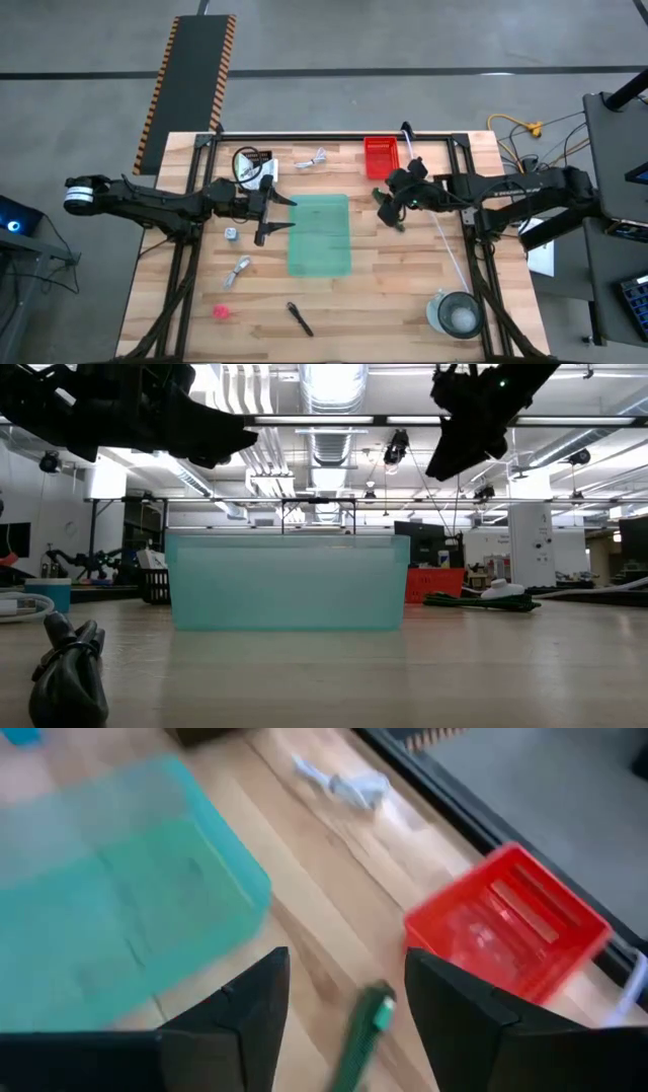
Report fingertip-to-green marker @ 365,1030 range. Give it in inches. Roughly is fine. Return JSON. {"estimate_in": 7}
